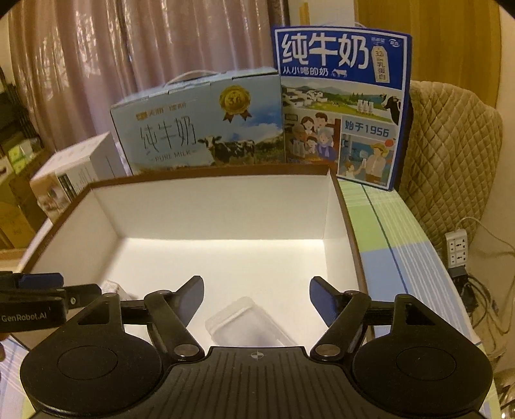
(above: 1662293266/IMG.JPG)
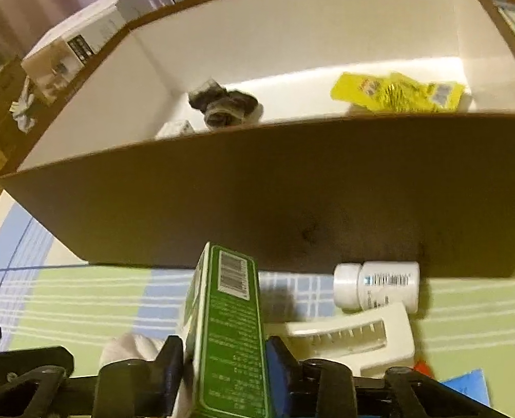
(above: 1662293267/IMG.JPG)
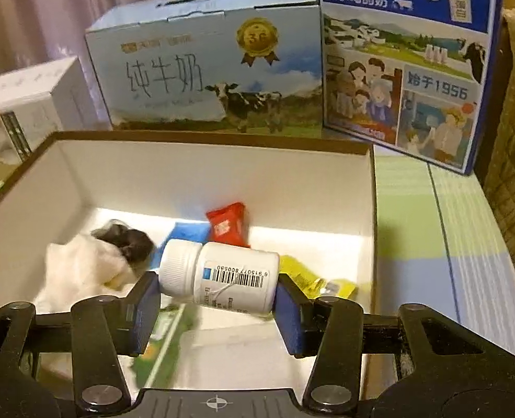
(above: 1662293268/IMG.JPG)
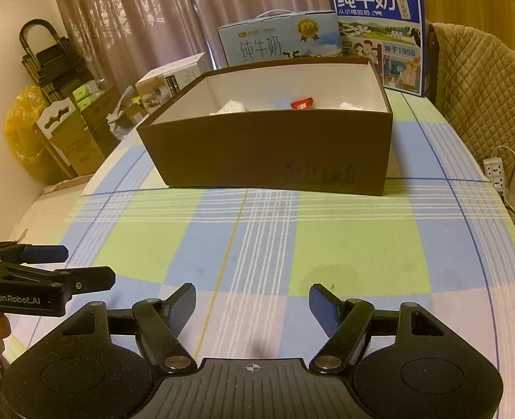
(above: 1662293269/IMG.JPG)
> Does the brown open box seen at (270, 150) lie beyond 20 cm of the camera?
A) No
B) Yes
B
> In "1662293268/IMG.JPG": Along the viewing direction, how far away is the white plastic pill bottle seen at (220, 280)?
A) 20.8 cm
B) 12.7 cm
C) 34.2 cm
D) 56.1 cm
B
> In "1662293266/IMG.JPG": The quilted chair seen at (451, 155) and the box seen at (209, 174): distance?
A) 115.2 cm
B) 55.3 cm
B
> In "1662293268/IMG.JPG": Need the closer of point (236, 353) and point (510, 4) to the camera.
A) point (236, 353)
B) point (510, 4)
A
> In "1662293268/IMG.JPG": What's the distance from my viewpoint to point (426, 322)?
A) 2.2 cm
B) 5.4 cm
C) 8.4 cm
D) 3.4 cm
C
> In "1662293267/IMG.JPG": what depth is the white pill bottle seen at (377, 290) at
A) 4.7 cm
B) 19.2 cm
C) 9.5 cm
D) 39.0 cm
B
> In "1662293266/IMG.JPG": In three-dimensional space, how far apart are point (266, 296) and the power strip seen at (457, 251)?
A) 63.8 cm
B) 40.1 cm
A
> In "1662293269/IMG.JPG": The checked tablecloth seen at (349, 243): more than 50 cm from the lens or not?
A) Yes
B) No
B
